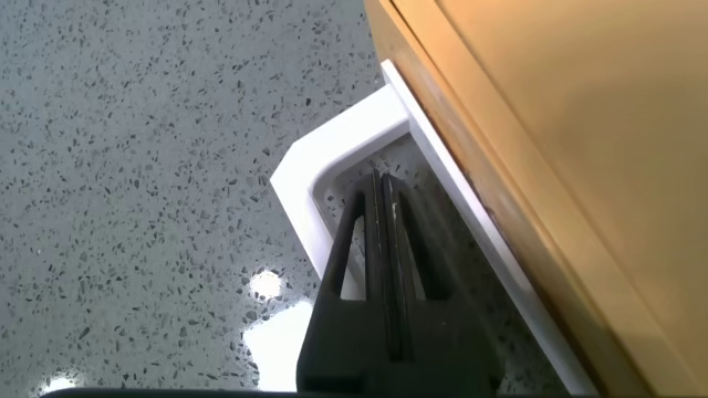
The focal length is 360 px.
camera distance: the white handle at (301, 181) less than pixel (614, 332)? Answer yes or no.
No

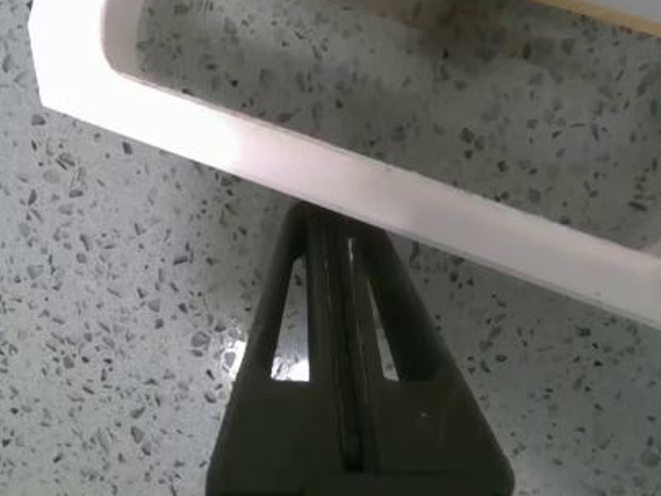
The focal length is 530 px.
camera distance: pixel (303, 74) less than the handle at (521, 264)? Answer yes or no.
No

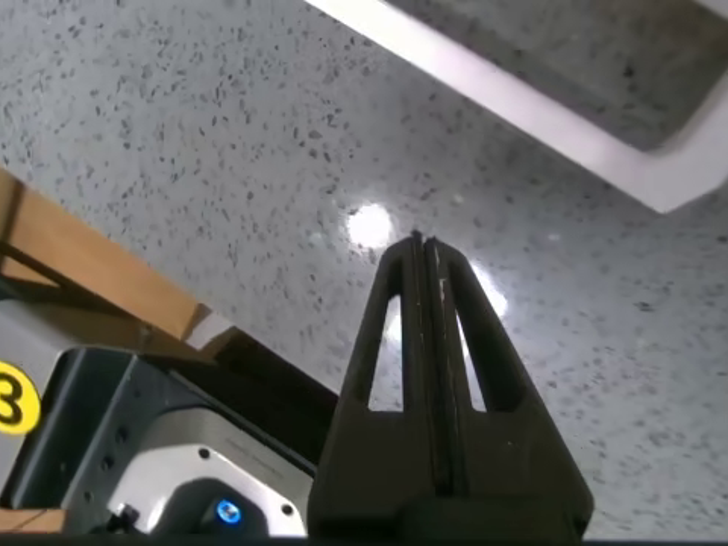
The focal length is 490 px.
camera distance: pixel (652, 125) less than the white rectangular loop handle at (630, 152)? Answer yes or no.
No

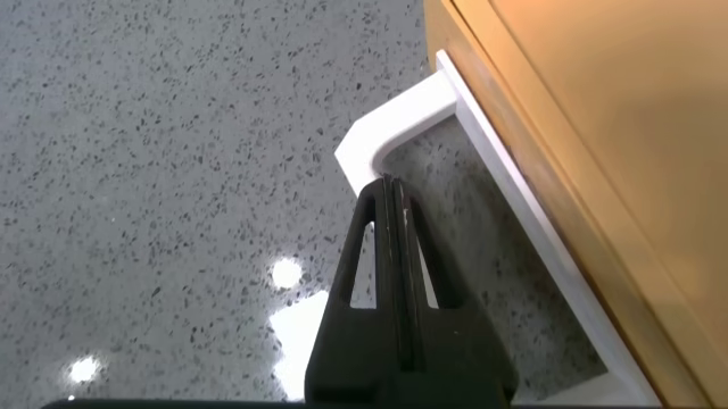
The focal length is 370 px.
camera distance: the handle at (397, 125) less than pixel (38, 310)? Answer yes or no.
Yes

